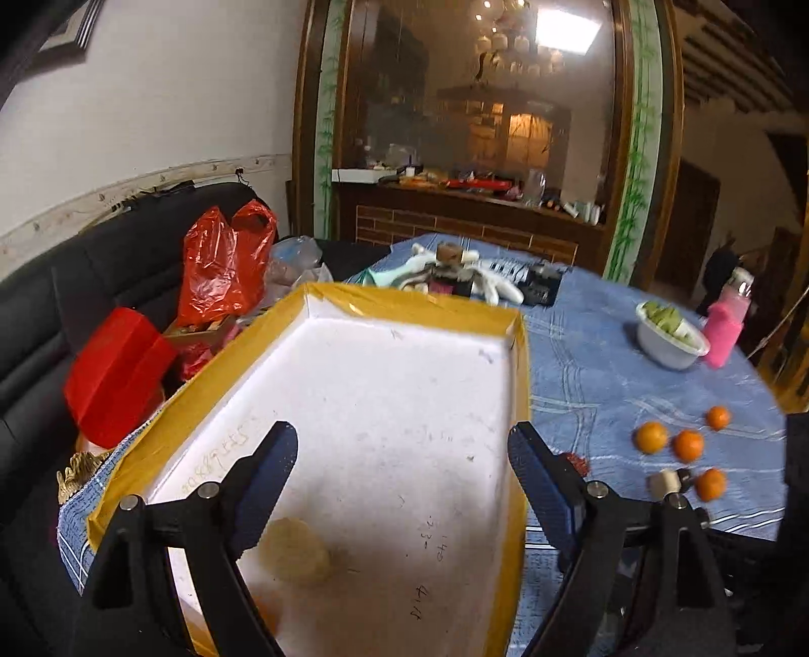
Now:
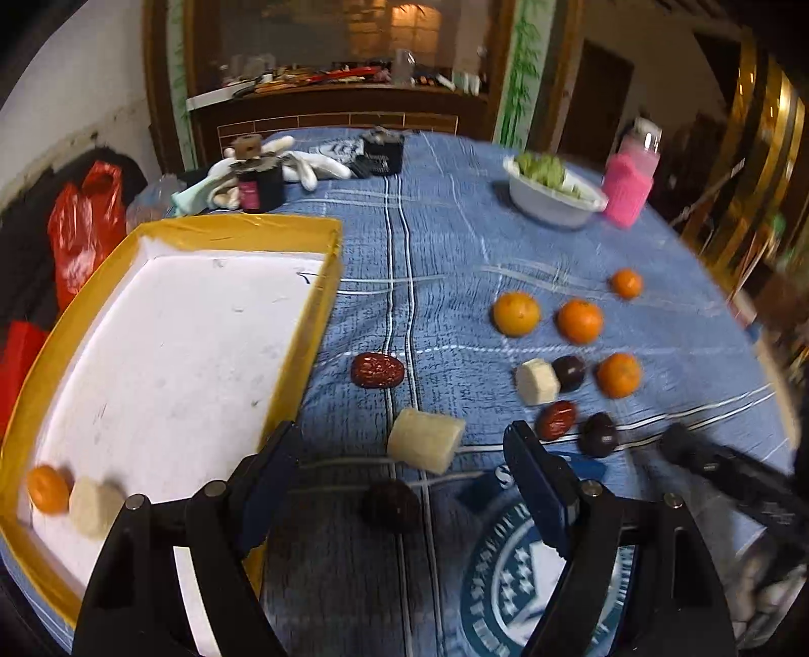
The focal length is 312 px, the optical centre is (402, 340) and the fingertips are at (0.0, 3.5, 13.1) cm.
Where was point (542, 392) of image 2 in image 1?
[670, 489]
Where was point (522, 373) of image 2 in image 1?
[655, 478]
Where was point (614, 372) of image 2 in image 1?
[707, 482]
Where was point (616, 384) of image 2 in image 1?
[707, 491]
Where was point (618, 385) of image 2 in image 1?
[709, 492]
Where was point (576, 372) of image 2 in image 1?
[687, 479]
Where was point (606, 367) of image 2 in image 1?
[703, 479]
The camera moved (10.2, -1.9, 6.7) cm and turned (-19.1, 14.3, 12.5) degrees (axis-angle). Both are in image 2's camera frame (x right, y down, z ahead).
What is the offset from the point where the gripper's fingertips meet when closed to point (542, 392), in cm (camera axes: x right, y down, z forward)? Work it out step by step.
In image 1: (670, 489)
Lens distortion: too large to triangulate
Depth by eye ≈ 16.5 cm
Right of the camera ≈ 8.0 cm
Down from the camera ≈ 3.0 cm
From the fingertips = (right, down, depth) − fingertips = (8.0, 3.0, 16.5) − (0.0, 3.5, 13.1) = (8.0, -0.5, 3.4) cm
Between the fingers? no
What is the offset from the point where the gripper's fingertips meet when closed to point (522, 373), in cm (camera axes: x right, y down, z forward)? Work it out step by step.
In image 1: (655, 478)
Lens distortion: too large to triangulate
Depth by eye ≈ 18.0 cm
Right of the camera ≈ 7.3 cm
Down from the camera ≈ 2.0 cm
From the fingertips = (right, down, depth) − fingertips = (7.3, 2.0, 18.0) − (0.0, 3.5, 13.1) = (7.3, -1.5, 4.9) cm
Between the fingers? no
